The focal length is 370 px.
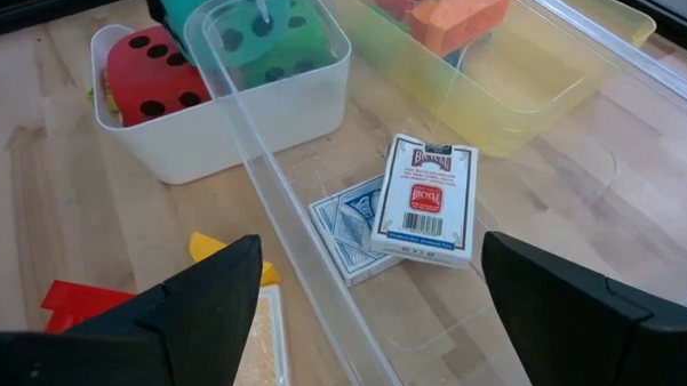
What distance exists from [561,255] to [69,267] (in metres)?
0.38

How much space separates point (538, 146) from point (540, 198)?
0.184 ft

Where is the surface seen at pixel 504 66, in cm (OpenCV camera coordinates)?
(17.0, -13.3, 39.0)

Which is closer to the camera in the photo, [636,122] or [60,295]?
[60,295]

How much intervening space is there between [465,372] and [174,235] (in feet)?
0.77

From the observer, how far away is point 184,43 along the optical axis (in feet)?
0.86

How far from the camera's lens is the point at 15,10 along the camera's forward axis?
1.523 feet

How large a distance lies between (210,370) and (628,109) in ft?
1.39

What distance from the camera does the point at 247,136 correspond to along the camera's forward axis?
12.00 inches

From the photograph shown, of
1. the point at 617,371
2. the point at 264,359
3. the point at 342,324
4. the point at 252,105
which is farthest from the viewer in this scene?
the point at 252,105

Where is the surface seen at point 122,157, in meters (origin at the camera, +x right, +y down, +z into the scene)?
(-0.205, -0.033, 0.345)

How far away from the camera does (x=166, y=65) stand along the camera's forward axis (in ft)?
0.93

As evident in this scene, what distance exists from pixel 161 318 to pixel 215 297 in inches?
0.58

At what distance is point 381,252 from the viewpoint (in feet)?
0.86

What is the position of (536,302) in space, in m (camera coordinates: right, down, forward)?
(0.043, 0.024, 0.082)

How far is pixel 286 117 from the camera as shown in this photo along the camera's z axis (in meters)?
0.30

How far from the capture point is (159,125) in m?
0.26

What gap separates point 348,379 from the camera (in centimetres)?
23.6

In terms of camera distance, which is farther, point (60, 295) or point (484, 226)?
point (484, 226)

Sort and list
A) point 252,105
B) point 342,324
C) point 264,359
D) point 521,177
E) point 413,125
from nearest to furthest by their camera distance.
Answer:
point 264,359, point 342,324, point 252,105, point 521,177, point 413,125

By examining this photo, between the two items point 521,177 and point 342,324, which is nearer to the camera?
point 342,324

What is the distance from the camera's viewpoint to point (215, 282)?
7.6 centimetres

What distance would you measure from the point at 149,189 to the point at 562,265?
326 millimetres
